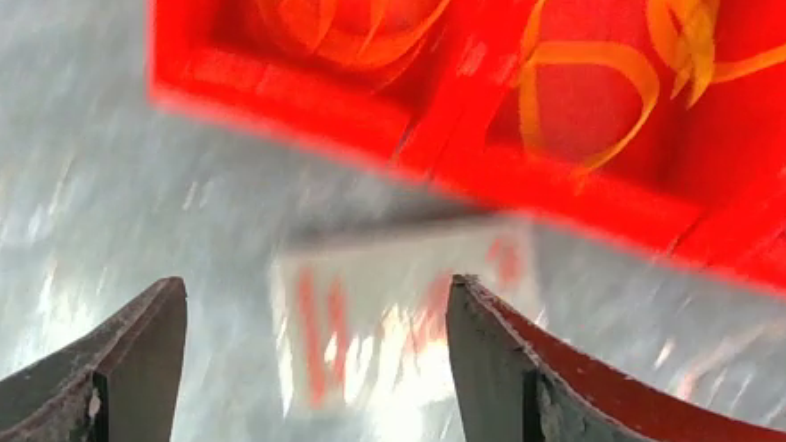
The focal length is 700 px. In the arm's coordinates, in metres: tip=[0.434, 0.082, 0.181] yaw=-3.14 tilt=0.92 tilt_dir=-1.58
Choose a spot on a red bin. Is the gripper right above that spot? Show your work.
Red bin: pixel (275, 104)
Spot straight below the gripper: (312, 269)
Offset right in the picture ≈ -0.015 m
Offset up in the picture ≈ 0.065 m
Picture right, in the arm's axes = (cos(yaw), sin(yaw)) = (cos(-3.14), sin(-3.14)) = (-1.000, -0.002)
Picture up, in the arm's axes = (-sin(yaw), cos(yaw)) = (0.002, -1.000)
Move = offset right × picture right + offset up × picture up = -0.015 × (-1.000, -0.002) + 0.065 × (0.002, -1.000) = (0.015, -0.065) m
Goal = tip + move = (0.434, 0.082) + (0.015, -0.065) = (0.449, 0.017) m
Length of the move = √(0.015² + (-0.065)²) = 0.067 m
Lined up (within 0.02 m)? 0.067 ≥ 0.02, so no
